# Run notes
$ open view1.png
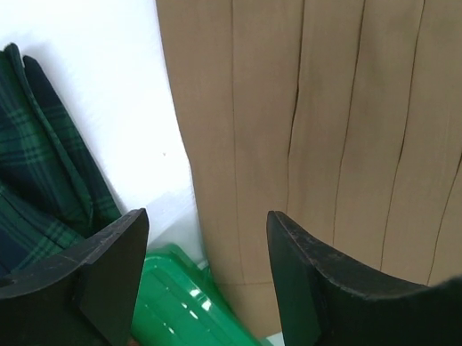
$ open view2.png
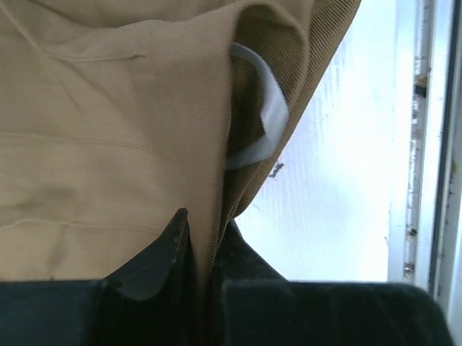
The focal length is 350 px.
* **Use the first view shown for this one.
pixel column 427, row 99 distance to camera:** 27cm.
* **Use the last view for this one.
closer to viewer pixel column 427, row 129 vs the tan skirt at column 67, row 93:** The tan skirt at column 67, row 93.
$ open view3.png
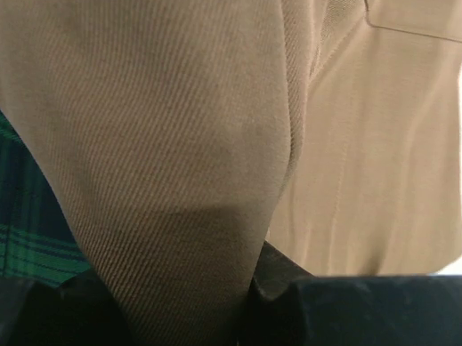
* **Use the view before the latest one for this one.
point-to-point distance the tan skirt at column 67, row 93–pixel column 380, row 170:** 19cm.
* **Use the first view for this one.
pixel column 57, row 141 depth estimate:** 26cm.
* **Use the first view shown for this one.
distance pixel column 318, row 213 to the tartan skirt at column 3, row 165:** 25cm.
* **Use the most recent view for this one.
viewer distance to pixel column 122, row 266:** 7cm.
